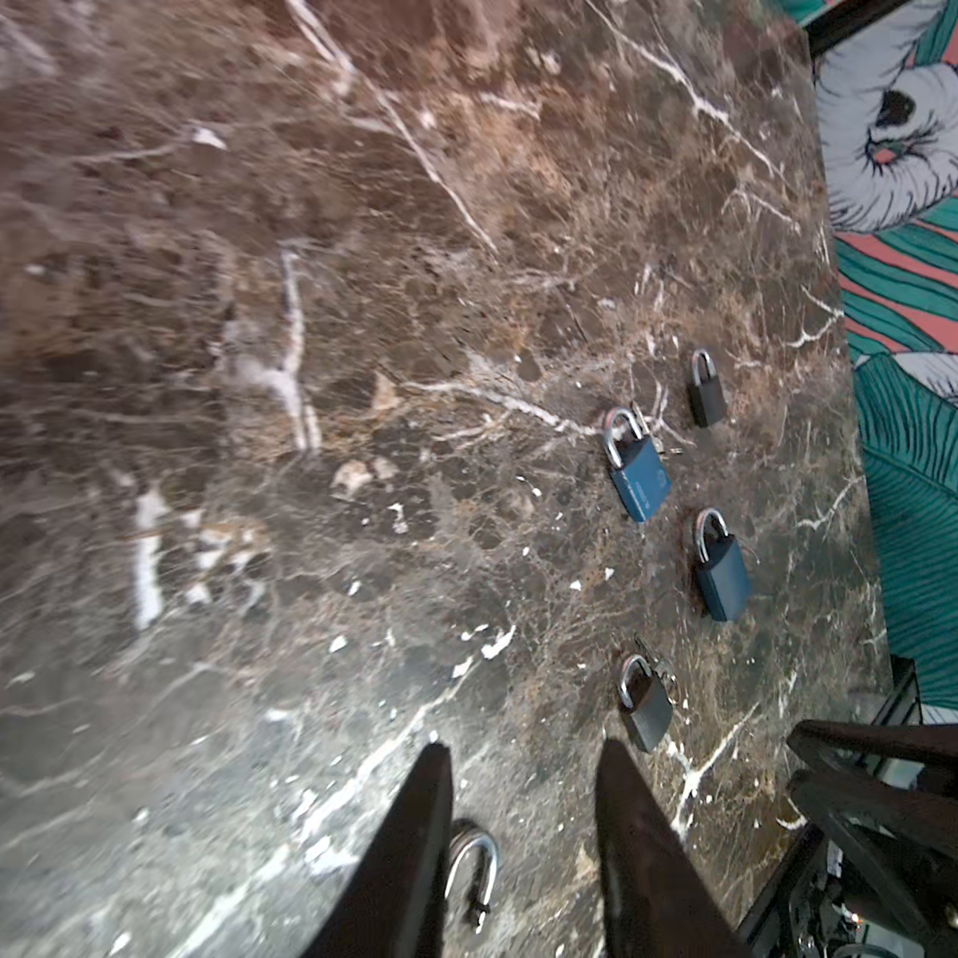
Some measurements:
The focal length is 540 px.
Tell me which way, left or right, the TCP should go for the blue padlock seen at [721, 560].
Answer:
Right
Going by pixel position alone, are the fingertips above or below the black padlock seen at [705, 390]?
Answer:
Below
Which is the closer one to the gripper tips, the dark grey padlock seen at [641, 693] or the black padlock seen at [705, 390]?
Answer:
The dark grey padlock
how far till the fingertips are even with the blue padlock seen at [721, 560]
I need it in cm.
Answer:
23.5 centimeters
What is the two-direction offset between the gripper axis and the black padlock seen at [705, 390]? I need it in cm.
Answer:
13.7 centimeters to the right, 4.0 centimeters down
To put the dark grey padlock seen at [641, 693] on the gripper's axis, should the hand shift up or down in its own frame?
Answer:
Down
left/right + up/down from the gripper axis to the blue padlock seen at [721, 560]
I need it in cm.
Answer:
14.2 centimeters to the right, 13.2 centimeters down
